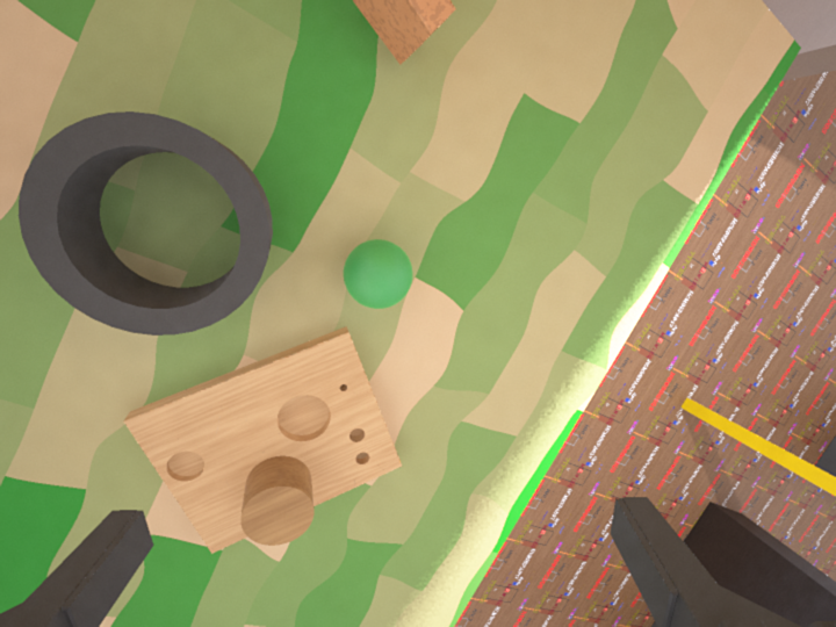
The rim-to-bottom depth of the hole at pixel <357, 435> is 0.8 centimetres.
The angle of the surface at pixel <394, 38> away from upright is 0 degrees.
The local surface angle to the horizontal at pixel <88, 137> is 0 degrees.
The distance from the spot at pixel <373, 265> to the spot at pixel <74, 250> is 14.3 centimetres.
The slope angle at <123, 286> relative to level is 90 degrees.
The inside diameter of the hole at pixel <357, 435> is 1.1 centimetres.
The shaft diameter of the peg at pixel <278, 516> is 4.4 centimetres.
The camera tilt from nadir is 23 degrees.
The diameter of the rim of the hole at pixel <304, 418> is 3.5 centimetres.
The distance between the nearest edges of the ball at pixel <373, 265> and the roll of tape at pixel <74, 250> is 4.3 centimetres.
